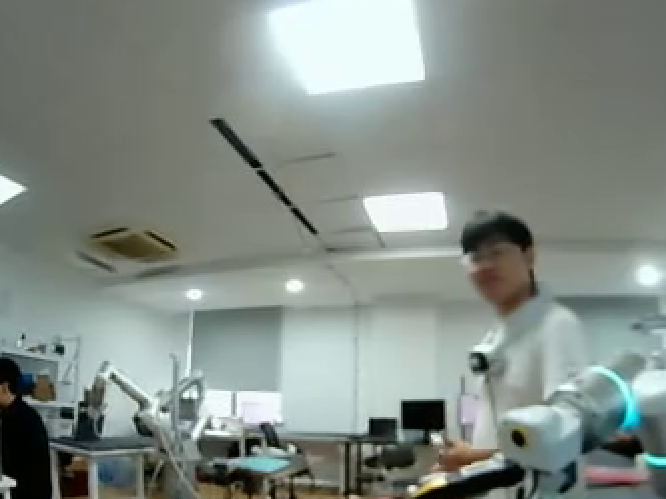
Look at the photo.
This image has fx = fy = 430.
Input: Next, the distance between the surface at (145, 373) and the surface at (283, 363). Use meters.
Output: about 1.93 m
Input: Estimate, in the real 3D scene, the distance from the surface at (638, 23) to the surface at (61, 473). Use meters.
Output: about 5.08 m
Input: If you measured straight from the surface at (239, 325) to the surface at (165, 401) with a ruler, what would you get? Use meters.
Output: about 2.79 m
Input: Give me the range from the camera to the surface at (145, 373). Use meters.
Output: about 5.17 m
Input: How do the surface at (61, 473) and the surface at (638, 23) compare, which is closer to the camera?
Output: the surface at (638, 23)
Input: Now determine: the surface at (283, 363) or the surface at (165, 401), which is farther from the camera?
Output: the surface at (283, 363)
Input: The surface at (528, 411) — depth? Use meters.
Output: about 0.42 m
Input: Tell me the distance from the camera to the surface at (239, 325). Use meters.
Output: about 5.72 m
